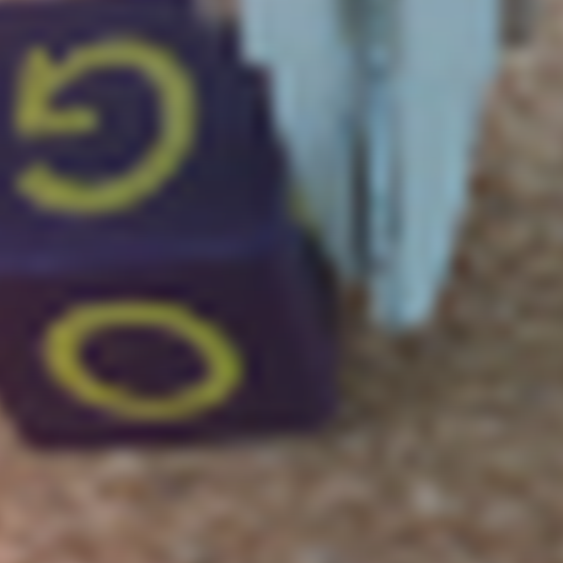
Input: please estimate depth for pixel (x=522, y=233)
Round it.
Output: ~0.20 m
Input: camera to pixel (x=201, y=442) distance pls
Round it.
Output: ~0.18 m
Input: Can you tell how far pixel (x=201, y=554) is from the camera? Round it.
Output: ~0.18 m
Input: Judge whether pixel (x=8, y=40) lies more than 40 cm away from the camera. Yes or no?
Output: no
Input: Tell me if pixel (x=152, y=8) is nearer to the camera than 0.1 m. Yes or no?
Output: no
